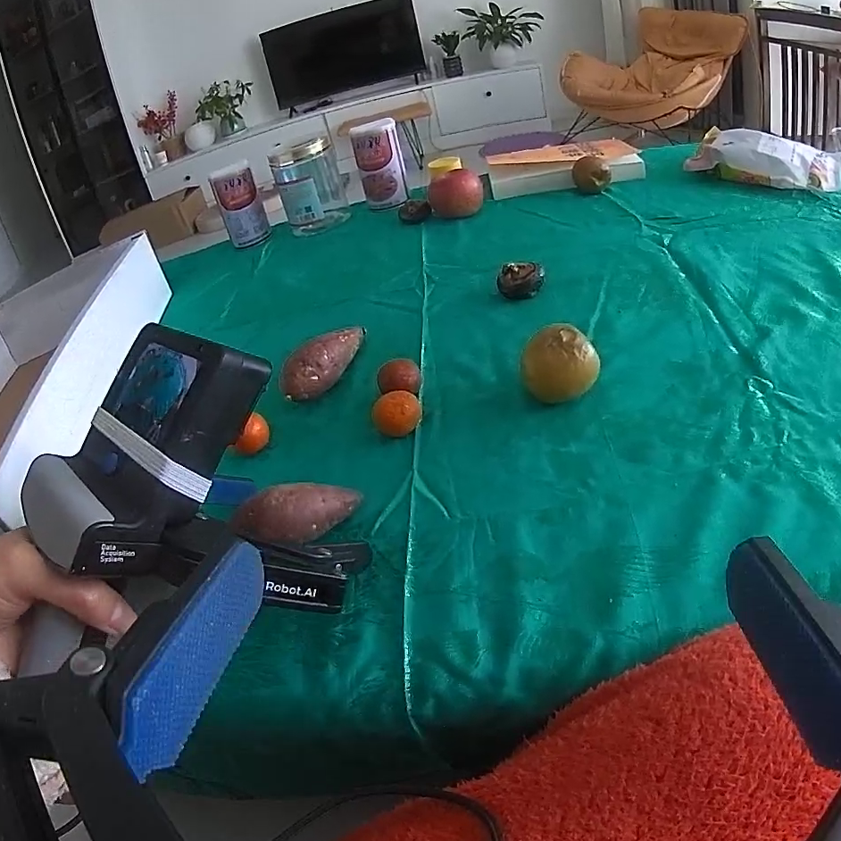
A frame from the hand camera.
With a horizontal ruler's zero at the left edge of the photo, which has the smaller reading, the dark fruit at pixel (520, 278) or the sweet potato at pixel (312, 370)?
the sweet potato
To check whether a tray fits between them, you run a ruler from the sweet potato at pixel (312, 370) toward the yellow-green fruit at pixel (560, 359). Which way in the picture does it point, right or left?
right
